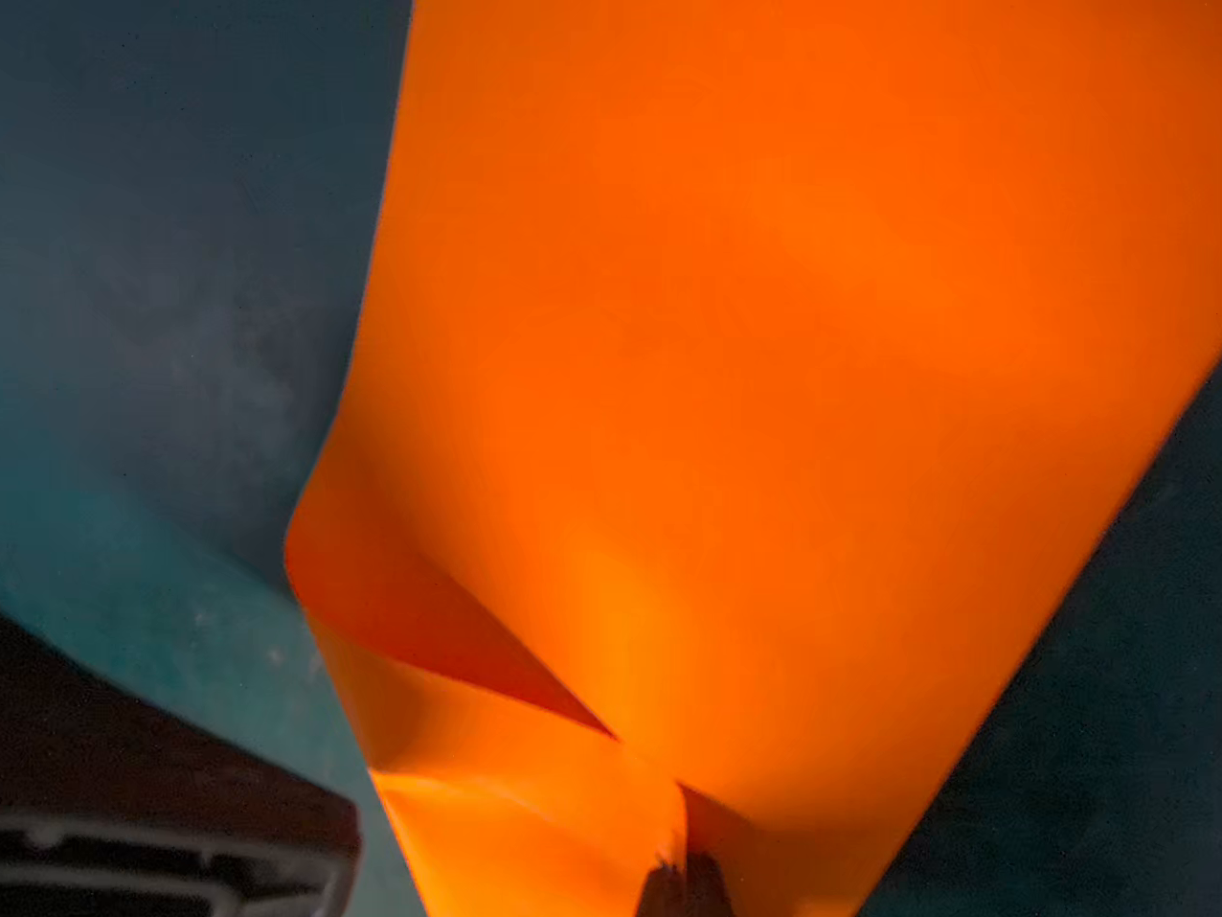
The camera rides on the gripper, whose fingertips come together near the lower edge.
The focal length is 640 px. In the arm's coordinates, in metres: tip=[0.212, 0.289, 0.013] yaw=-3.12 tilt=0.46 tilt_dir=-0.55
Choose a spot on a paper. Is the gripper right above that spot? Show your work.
Paper: at (787, 399)
Going straight down, the gripper lands at: (671, 880)
Error right in the image ≈ 0.016 m
Error up in the image ≈ 0.068 m
Image right, in the arm's axes = (cos(yaw), sin(yaw)) = (cos(-3.12), sin(-3.12)) = (-1.000, -0.022)
Image up, in the arm's axes = (-sin(yaw), cos(yaw)) = (0.022, -1.000)
Move = error right · image right + error up · image up = 0.016 · (-1.000, -0.022) + 0.068 · (0.022, -1.000) = (-0.015, -0.068) m
Goal = tip + move = (0.212, 0.289) + (-0.015, -0.068) = (0.197, 0.221) m
Distance to move = √((-0.015)² + (-0.068)²) = 0.070 m
Lined up (within 0.02 m)? 0.070 ≥ 0.02, so no
